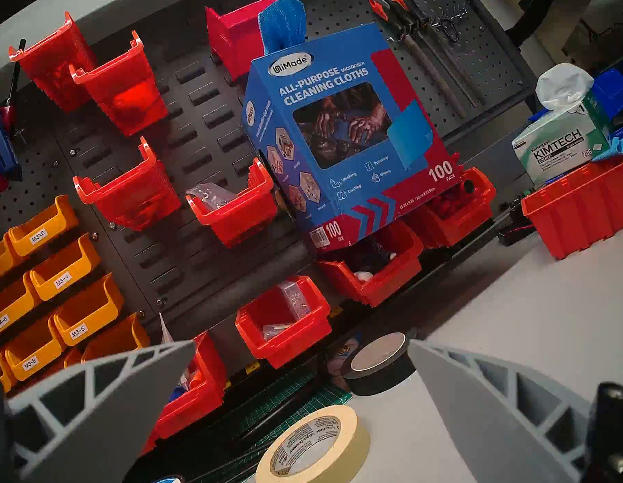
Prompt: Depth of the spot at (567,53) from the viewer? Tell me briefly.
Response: Measured from the camera, the spot at (567,53) is 85.1 centimetres away.

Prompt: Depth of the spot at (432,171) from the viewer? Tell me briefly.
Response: Measured from the camera, the spot at (432,171) is 41.5 centimetres away.

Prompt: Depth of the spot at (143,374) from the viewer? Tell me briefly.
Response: Measured from the camera, the spot at (143,374) is 8.2 centimetres away.

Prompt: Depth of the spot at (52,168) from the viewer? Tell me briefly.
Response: Measured from the camera, the spot at (52,168) is 52.0 centimetres away.

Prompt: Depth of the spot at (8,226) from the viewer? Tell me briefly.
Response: Measured from the camera, the spot at (8,226) is 49.7 centimetres away.

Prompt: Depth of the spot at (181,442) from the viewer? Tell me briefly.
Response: Measured from the camera, the spot at (181,442) is 52.2 centimetres away.

